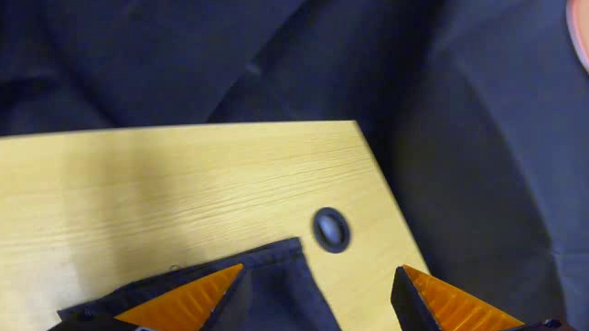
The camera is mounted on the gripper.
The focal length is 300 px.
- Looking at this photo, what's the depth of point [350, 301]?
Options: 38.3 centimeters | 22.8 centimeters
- 22.8 centimeters
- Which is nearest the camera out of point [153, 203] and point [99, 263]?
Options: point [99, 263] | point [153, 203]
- point [99, 263]
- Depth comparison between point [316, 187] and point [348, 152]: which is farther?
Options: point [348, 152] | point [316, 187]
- point [348, 152]
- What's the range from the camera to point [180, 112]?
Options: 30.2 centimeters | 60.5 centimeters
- 60.5 centimeters
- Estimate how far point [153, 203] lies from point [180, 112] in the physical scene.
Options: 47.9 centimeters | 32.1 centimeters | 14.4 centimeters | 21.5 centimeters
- 47.9 centimeters
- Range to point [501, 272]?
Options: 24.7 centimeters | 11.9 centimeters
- 24.7 centimeters
